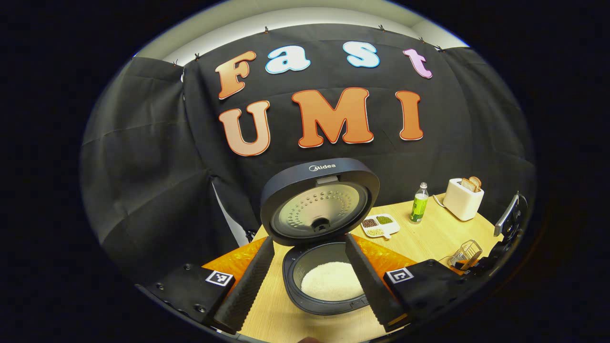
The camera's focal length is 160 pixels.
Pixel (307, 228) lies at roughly 32.8 cm from the camera.
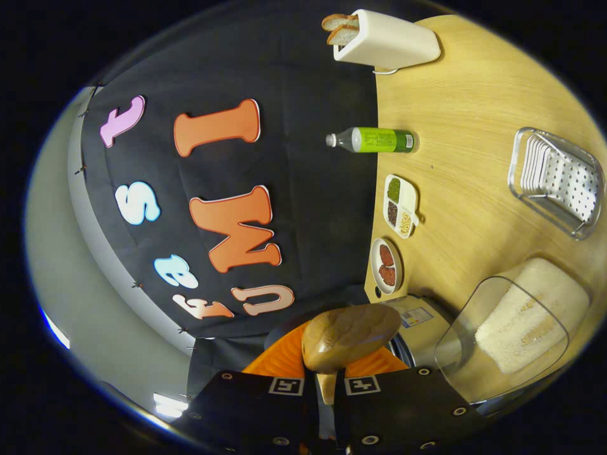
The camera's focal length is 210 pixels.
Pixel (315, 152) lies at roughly 63.9 cm from the camera.
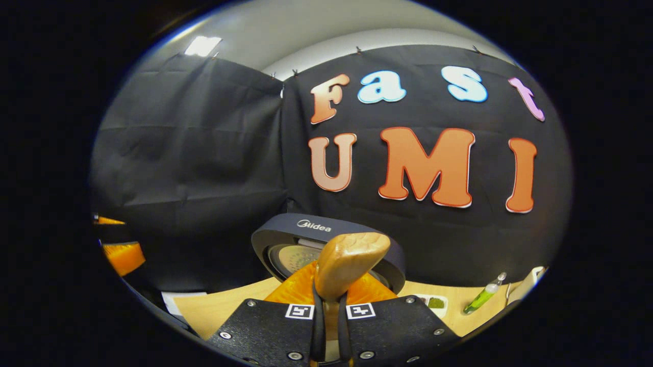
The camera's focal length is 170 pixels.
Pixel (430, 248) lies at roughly 52.0 cm from the camera.
